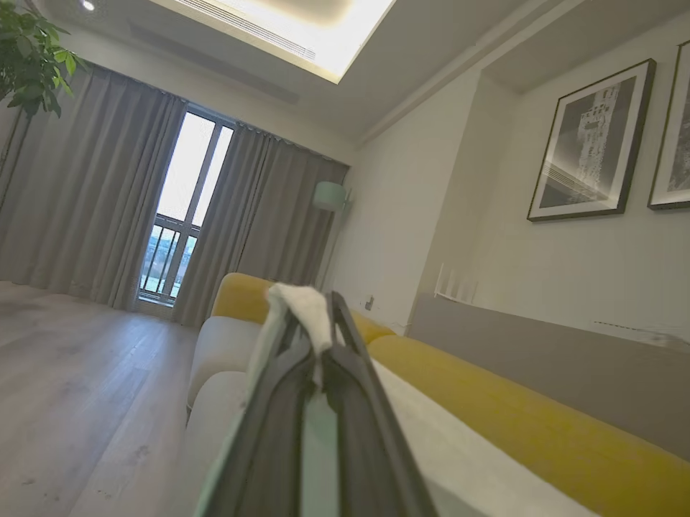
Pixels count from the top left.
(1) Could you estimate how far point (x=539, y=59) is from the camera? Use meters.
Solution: around 1.806 meters
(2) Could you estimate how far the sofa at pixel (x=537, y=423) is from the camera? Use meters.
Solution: around 0.779 meters
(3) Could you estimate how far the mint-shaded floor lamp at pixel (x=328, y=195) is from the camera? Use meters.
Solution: around 3.140 meters
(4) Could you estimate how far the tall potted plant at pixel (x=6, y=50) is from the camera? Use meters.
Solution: around 2.016 meters
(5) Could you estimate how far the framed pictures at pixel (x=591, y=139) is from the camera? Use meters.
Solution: around 1.530 meters
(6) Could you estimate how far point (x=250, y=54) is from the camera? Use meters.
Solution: around 2.782 meters
